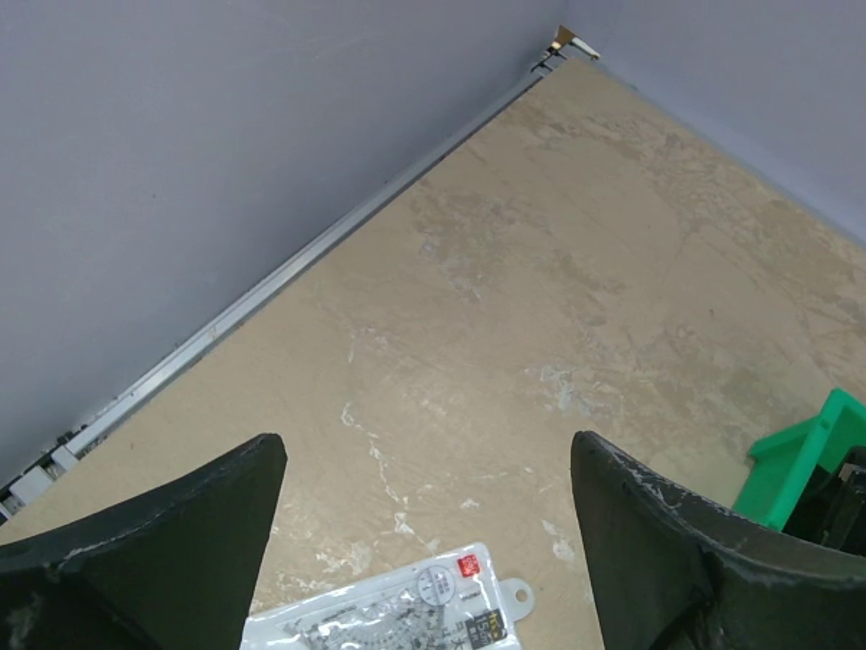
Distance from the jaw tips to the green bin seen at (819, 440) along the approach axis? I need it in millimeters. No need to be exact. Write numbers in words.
One hundred twenty-three millimetres
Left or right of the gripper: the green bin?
Right
